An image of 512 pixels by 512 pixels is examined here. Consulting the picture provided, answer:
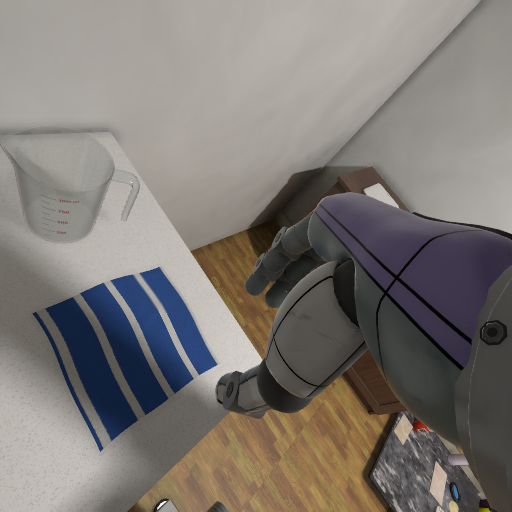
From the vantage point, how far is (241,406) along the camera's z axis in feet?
0.424

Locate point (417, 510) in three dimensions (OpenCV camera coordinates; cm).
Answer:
(85.4, 134.6, 158.7)

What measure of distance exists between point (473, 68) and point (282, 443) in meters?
1.928

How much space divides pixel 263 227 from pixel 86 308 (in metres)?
1.786

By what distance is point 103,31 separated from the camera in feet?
1.613

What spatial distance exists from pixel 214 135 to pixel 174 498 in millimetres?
1316

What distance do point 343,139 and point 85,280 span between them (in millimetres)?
1600

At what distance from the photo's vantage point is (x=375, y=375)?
168.4 cm

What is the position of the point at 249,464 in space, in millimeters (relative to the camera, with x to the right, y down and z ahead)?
(-29, 924, 1330)

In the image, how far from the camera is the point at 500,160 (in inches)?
53.63

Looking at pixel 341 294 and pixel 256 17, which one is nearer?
pixel 341 294

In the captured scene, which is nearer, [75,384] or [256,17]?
[75,384]

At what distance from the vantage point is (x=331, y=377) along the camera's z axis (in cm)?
9.6

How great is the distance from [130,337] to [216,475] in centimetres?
109.6

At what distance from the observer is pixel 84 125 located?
619 millimetres

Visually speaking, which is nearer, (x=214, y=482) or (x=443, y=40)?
(x=214, y=482)

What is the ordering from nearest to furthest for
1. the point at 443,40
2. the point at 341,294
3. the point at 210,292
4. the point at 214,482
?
the point at 341,294
the point at 210,292
the point at 214,482
the point at 443,40

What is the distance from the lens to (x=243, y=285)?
71.83 inches

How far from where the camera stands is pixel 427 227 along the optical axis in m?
0.075

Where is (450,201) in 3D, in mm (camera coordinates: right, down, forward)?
(997, -279, 1538)

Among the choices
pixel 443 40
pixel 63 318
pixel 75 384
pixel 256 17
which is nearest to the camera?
pixel 75 384

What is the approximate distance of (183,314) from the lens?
0.539m

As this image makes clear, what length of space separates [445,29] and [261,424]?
1.946m
